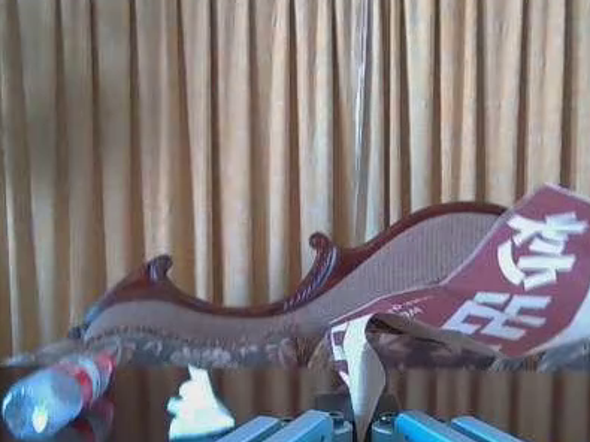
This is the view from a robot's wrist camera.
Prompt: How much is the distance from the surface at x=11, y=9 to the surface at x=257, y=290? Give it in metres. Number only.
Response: 1.64

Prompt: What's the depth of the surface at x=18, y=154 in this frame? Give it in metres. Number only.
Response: 2.71

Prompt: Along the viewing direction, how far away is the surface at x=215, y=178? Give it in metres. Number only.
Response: 2.64

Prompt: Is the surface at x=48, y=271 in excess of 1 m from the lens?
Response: yes

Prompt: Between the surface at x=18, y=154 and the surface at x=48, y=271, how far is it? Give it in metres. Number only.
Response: 0.54

